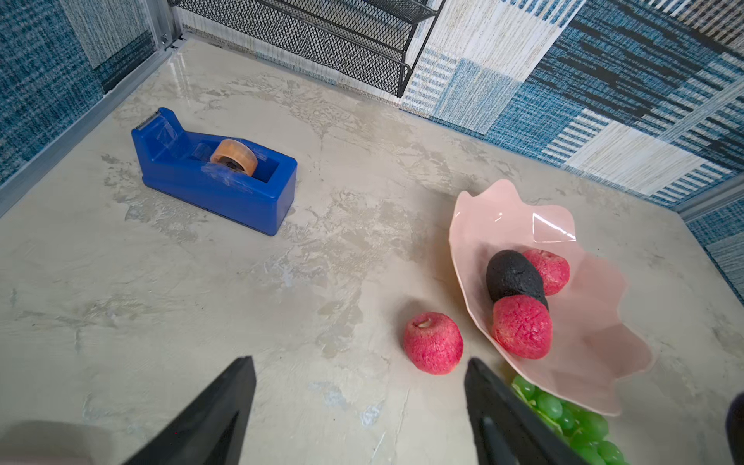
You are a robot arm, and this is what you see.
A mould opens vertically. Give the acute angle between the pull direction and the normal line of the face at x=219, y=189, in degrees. 85
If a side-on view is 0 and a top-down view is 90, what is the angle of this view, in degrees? 53
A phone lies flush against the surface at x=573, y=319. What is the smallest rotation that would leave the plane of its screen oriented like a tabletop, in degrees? 33
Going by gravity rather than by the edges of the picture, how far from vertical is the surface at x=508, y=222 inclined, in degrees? 48
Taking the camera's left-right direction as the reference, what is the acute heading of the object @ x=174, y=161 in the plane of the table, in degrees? 12
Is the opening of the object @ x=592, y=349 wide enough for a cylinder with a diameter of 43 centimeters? No
